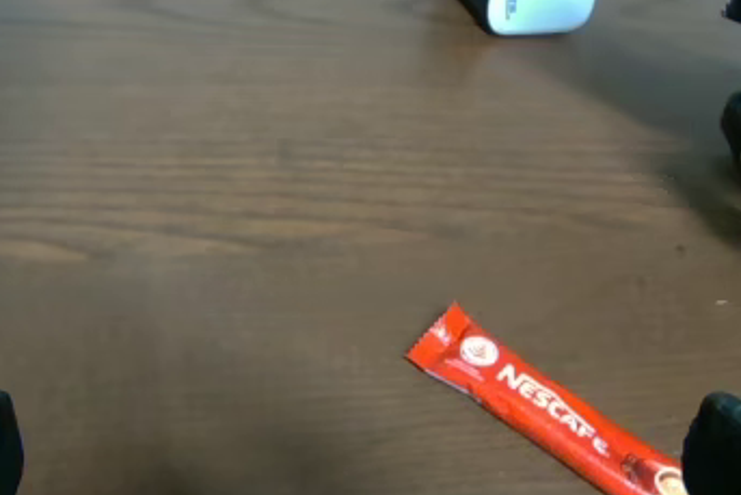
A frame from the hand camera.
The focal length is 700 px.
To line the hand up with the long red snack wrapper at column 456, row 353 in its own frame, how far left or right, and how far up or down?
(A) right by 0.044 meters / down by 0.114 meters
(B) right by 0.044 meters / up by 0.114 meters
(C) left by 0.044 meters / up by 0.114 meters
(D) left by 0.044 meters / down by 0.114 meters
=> (A) right by 0.044 meters / down by 0.114 meters
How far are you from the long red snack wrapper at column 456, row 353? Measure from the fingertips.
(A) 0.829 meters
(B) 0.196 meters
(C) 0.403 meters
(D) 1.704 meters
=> (B) 0.196 meters
